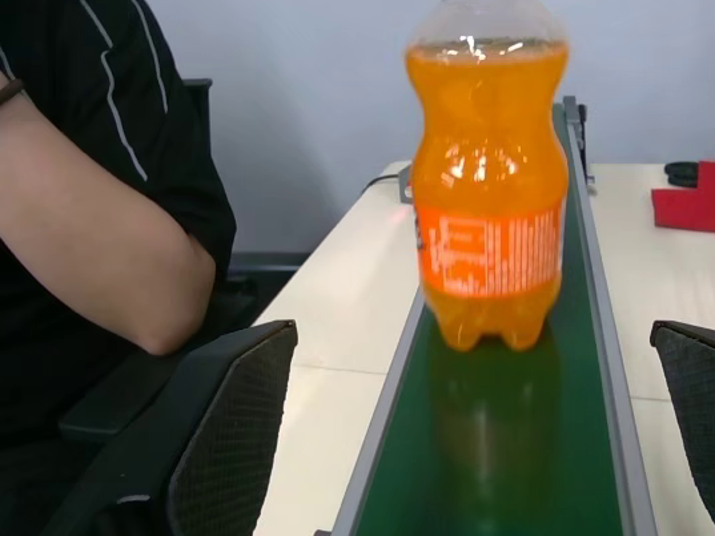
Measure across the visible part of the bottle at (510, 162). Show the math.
Physical size ≈ 5.9 cm
Endpoints: (413, 162), (566, 162)
Size in the image = 566 - 413 = 153 px
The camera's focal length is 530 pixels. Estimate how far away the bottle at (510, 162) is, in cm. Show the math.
Distance from the camera = focal length * physical size / size in the image = 530 * 5.9 / 153 = 20.4 cm
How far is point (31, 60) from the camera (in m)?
0.42
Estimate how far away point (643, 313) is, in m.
0.36
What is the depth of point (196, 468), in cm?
6.0
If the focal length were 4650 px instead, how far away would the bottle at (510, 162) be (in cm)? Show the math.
Distance from the camera = focal length * physical size / size in the image = 4650 * 5.9 / 153 = 179.3 cm
